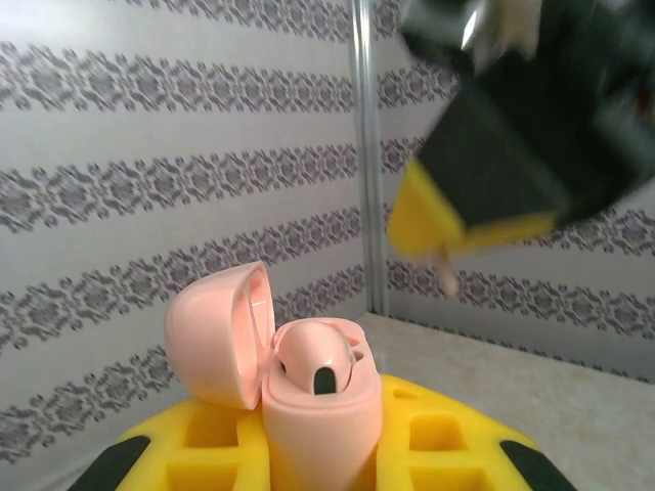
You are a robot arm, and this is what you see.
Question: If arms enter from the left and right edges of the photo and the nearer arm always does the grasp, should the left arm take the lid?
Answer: yes

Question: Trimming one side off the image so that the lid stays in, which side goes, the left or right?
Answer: right

